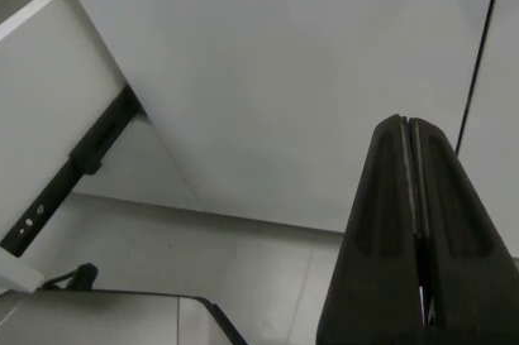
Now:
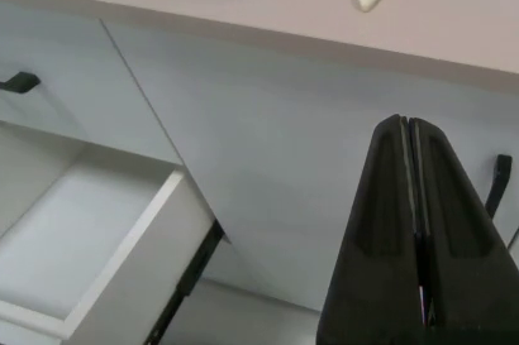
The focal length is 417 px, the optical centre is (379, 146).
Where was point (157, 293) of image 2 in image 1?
[34, 156]
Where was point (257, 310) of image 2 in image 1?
[209, 241]
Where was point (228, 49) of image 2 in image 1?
out of view
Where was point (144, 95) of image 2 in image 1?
out of view
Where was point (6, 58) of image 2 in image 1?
out of view
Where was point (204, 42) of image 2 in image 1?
out of view
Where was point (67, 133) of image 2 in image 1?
out of view
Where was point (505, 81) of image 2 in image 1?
out of view
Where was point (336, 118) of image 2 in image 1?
out of view
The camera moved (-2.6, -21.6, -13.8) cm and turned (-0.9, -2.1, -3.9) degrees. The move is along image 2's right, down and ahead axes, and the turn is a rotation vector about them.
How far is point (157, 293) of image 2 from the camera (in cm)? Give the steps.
Same point in image 1: (34, 156)
Lens distortion: too large to triangulate
Depth ~ 55.1 cm
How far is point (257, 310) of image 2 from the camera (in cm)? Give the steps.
Same point in image 1: (209, 241)
Lens distortion: small
Without the rotation = (209, 241) rotated by (0.9, 2.1, 3.9) degrees = (221, 222)
Disparity in y = 222 - 310 = -88 px
Pixels from centre = 222 - 146 = 76 px
Depth = (focal length * move down - pixels from centre * move ahead) / disparity = (417 * (-21.6) - 76 * (-13.8)) / (-88) = (-9007.2 - (-1048.8)) / (-88) = -7958.4 / (-88) = 90.4 cm
